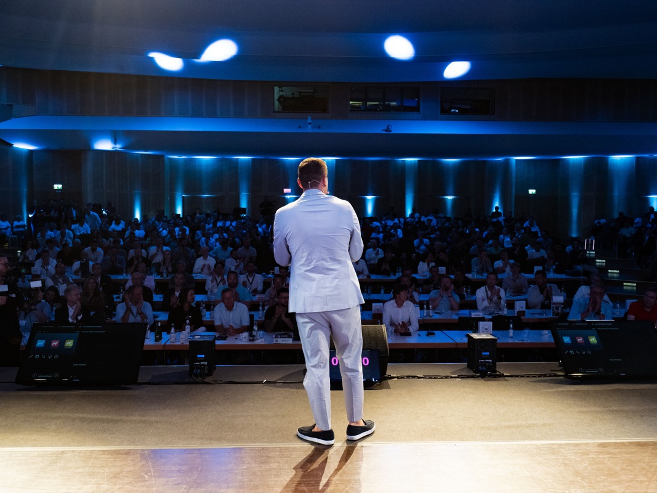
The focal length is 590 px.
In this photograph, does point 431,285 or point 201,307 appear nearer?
point 201,307

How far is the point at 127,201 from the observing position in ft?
61.7

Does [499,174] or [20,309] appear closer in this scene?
[20,309]

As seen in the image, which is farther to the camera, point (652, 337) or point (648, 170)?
point (648, 170)

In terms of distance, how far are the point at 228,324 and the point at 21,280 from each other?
2953 mm

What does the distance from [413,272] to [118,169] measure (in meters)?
11.4

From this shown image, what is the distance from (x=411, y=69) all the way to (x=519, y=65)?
7.02ft

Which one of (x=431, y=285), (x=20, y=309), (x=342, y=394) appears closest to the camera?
(x=342, y=394)

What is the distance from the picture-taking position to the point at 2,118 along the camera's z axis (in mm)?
15187

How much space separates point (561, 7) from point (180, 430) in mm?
7521

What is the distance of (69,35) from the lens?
29.9 feet

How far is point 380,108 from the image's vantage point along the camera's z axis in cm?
1619

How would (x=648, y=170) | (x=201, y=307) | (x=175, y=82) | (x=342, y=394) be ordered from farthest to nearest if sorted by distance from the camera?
(x=648, y=170) → (x=175, y=82) → (x=201, y=307) → (x=342, y=394)

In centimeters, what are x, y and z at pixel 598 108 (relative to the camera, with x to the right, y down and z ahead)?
(721, -369, 1584)

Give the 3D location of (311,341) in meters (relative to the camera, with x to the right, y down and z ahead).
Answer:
(-0.08, 0.46, 2.89)

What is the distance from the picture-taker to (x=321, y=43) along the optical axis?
31.7 ft

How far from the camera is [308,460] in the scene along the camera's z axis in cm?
272

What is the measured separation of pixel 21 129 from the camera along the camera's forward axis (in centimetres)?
1491

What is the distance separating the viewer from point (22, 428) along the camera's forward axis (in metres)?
3.10

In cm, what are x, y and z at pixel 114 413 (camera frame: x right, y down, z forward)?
(-122, 95, 333)

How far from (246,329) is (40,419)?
2.87m

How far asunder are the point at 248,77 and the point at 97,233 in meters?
4.83

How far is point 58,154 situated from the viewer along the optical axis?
1782cm
